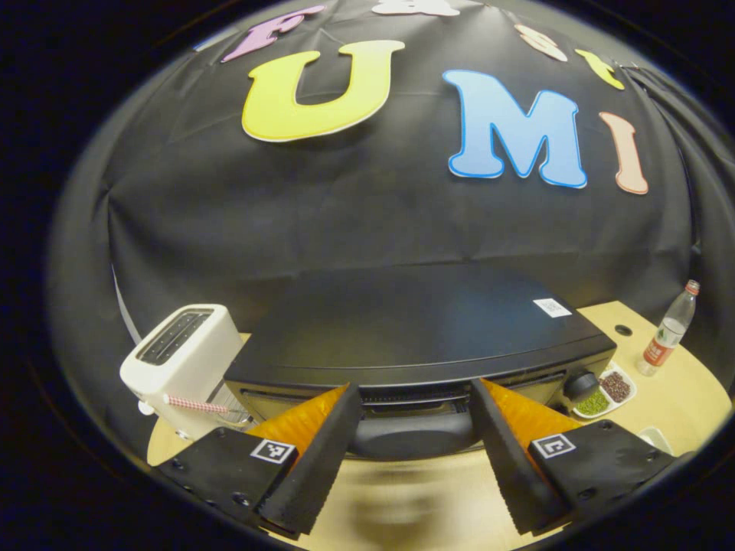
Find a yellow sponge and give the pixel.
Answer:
Can't see any yellow sponge
electric oven visible?
Answer:
Yes
Identify the one closer to the camera: the spot at pixel 244,363 or the spot at pixel 475,269.
Answer:
spot at pixel 244,363
The spot at pixel 576,159 vs the spot at pixel 509,311: is the first one nearer the camera?
Answer:
No
